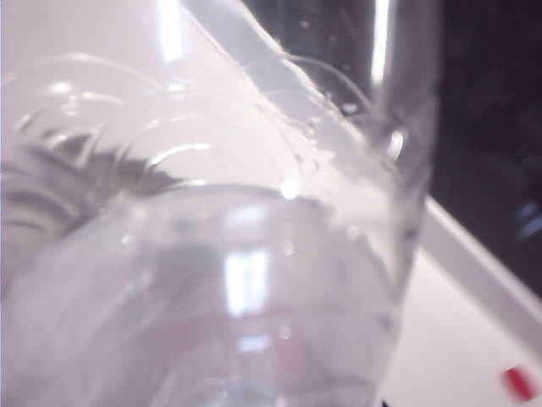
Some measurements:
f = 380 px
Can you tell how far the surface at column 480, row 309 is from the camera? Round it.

50cm

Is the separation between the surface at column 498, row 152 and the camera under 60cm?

Yes

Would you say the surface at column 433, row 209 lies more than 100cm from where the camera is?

No

